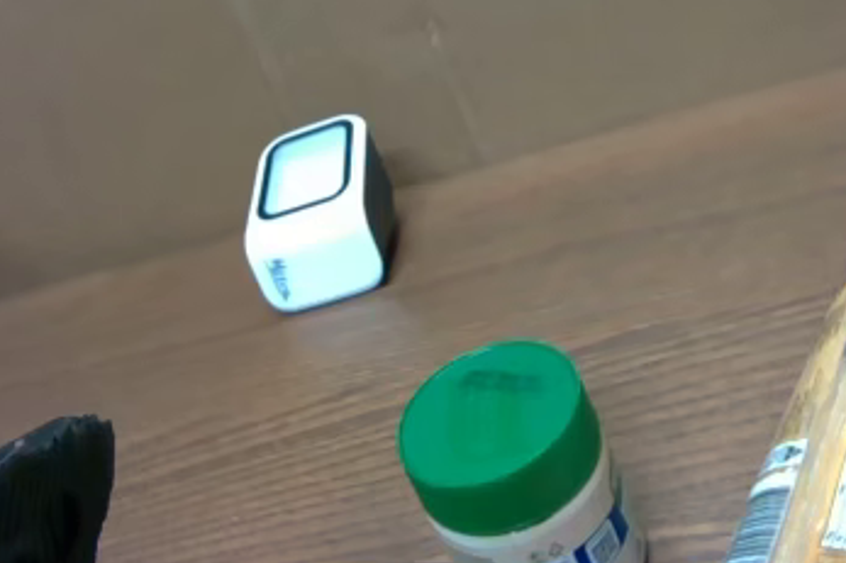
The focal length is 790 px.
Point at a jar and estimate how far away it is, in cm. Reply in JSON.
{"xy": [518, 474], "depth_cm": 23.4}
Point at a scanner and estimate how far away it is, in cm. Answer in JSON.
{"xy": [315, 213], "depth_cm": 52.4}
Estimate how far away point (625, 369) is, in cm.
37.9
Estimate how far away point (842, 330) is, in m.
0.297
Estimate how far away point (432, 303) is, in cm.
49.3
